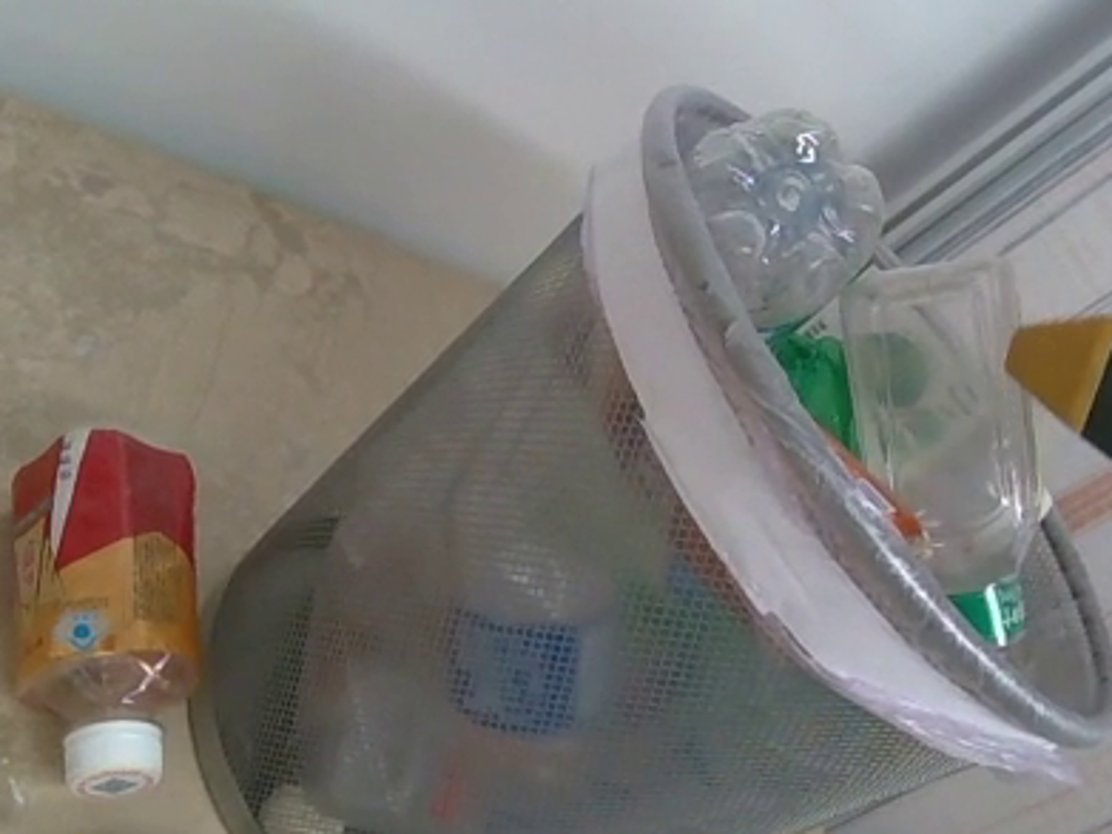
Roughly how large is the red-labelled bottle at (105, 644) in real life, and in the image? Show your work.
True size ~ 13.0 cm
Opposite edges: (103, 428), (108, 795)
Apparent size = sqrt((108 - 103)**2 + (795 - 428)**2) = 367 px
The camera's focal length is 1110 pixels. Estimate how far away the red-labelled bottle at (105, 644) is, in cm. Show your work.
Distance = focal length * true size / apparent size = 1110 * 13.0 / 367 = 39.3 cm
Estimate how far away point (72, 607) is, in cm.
37.1
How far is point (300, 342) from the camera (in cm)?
62.5
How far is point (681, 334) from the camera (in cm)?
29.7
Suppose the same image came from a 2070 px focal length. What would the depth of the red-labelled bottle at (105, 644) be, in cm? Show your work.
Distance = focal length * true size / apparent size = 2070 * 13.0 / 367 = 73.3 cm
